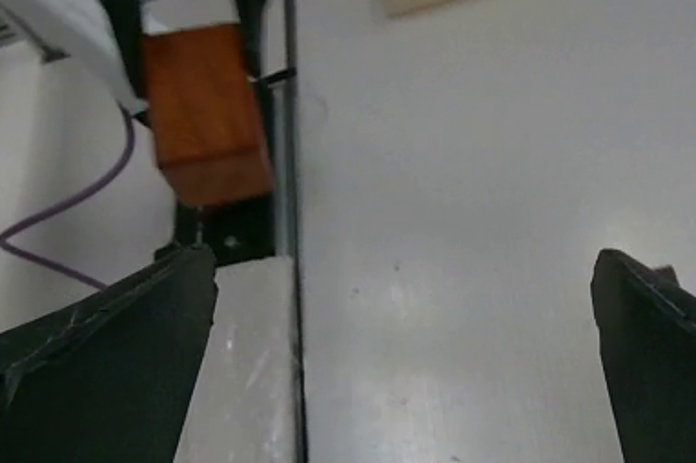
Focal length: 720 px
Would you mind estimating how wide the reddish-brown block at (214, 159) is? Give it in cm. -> 3.0cm
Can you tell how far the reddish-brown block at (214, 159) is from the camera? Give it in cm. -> 20.2cm
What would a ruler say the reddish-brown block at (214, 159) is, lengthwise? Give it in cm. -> 5.5cm
